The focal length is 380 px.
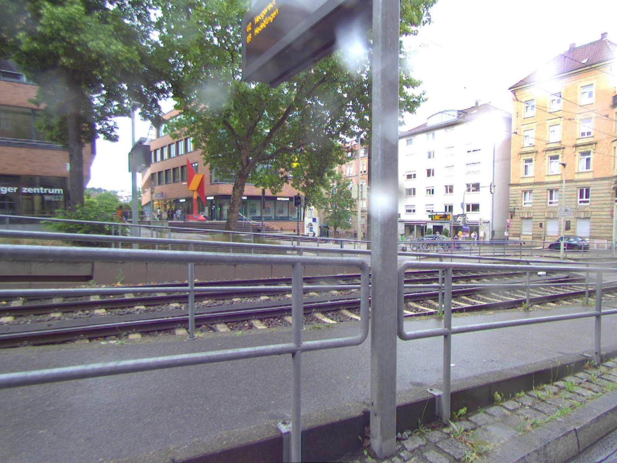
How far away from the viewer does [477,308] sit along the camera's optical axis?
791 cm

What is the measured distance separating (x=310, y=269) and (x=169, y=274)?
14.5ft

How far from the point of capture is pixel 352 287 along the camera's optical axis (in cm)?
1004

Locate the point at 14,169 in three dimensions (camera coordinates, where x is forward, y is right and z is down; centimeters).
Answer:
(2214, -1673, -336)

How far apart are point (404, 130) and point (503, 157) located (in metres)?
59.2

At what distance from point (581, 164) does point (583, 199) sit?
12.6 feet

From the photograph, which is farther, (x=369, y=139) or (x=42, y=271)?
(x=42, y=271)

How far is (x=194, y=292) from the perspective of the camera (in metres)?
8.02

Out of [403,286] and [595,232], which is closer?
[403,286]

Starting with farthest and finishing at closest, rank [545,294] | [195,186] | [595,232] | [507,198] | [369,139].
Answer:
[507,198], [595,232], [195,186], [545,294], [369,139]

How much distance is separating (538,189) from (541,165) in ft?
9.10

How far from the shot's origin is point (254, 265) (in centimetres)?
1156

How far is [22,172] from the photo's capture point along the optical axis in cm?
2242

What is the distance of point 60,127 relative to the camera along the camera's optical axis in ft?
50.3

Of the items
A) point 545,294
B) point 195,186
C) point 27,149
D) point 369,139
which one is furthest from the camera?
point 195,186

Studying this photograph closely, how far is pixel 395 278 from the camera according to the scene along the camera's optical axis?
11.2 meters

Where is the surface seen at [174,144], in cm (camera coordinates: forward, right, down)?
(5025, -1752, -1086)

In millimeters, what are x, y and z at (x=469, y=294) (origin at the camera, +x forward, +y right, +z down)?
(10043, 4300, 1617)

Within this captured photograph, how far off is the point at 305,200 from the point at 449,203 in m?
46.9

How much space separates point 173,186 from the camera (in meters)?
50.8

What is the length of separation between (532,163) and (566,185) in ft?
16.3

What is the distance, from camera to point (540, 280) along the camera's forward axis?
12312mm
